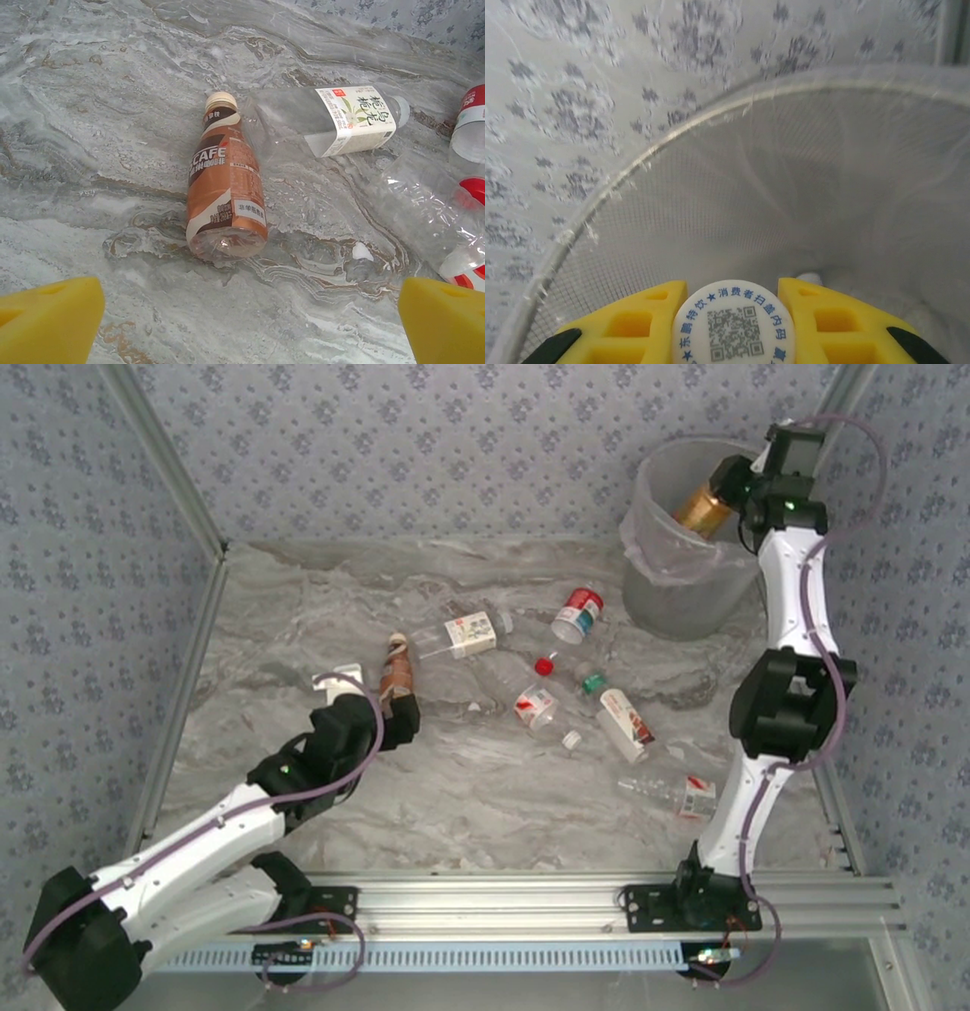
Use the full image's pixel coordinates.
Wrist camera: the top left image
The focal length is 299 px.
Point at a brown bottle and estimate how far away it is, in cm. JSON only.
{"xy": [226, 193], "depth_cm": 20.8}
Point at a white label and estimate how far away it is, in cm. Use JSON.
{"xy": [341, 121], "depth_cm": 28.9}
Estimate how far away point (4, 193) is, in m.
0.231
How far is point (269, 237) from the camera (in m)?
0.265
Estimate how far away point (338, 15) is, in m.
0.498
